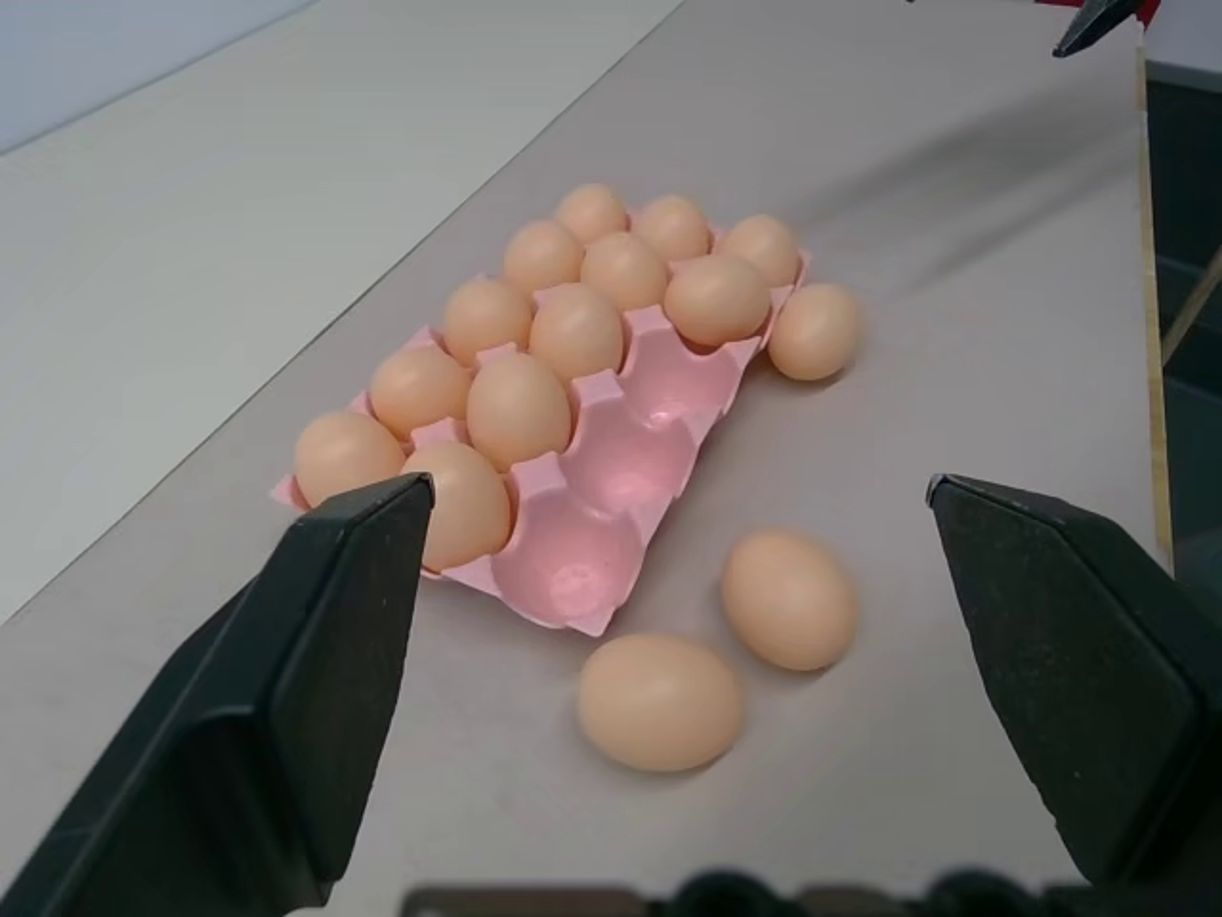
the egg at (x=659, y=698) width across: 4.7cm.
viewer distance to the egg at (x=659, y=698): 20.3cm.
